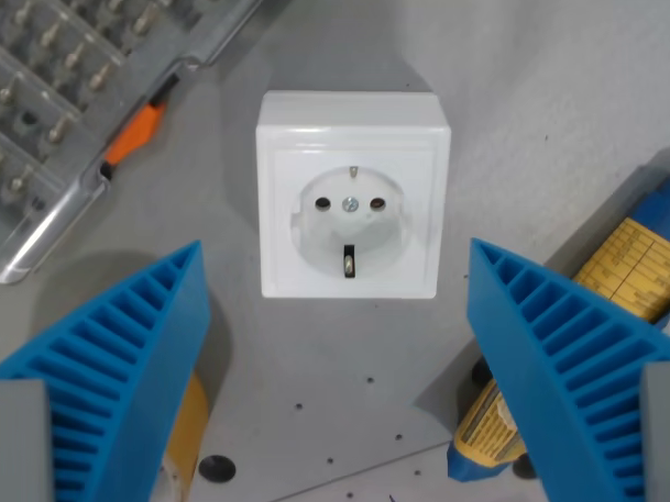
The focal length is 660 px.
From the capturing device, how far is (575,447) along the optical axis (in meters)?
0.099

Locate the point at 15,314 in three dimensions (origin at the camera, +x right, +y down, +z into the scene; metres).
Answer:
(-0.136, 0.027, 0.287)

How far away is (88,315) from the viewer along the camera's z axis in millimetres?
111

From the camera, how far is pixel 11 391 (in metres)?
0.090

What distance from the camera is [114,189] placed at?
26.2 centimetres

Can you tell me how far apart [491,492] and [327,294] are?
173 millimetres

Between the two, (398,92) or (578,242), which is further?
(578,242)

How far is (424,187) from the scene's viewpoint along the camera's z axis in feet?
0.695

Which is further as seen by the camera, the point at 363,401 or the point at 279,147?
the point at 363,401

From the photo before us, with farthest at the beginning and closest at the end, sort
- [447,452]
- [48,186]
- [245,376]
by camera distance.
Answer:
[447,452] → [245,376] → [48,186]

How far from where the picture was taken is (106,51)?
0.726ft

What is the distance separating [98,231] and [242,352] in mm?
81

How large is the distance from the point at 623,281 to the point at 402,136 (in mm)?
112

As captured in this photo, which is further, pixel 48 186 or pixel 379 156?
pixel 48 186

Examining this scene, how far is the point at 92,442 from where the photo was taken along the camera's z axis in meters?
0.095

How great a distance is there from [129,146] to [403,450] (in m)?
0.193

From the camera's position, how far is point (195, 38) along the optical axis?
221mm

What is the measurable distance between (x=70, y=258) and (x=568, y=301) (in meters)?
0.218

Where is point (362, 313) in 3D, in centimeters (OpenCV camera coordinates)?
(1.2, 2.7, 29.0)

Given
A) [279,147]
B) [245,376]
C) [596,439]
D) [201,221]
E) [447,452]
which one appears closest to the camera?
[596,439]

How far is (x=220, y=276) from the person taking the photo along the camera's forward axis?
0.280 meters

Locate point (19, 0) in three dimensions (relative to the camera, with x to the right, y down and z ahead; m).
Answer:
(-0.101, -0.080, 0.214)

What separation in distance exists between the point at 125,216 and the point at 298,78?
0.089m
